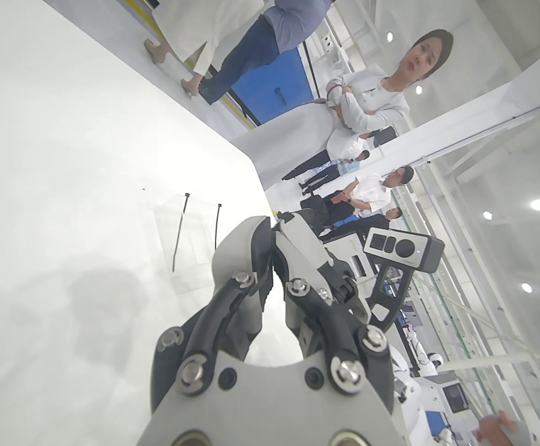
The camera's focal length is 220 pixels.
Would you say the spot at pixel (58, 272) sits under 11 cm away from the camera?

no

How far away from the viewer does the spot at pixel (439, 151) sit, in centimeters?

approximately 247.5 cm

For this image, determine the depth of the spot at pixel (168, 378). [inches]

approximately 2.4 in

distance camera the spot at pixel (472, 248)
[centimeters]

approximately 335.9 cm

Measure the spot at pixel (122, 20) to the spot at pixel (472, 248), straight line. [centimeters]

approximately 498.4 cm

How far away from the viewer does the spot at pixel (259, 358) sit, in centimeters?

approximately 33.6 cm

